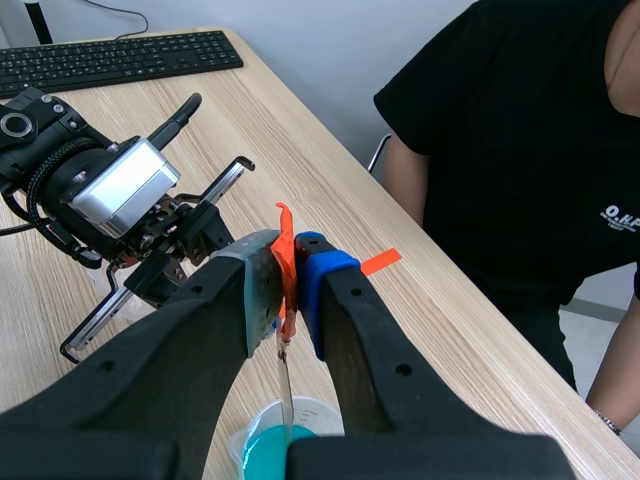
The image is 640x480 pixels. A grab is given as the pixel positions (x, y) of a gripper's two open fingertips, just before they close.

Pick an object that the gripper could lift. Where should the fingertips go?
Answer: [[196, 222], [254, 177]]

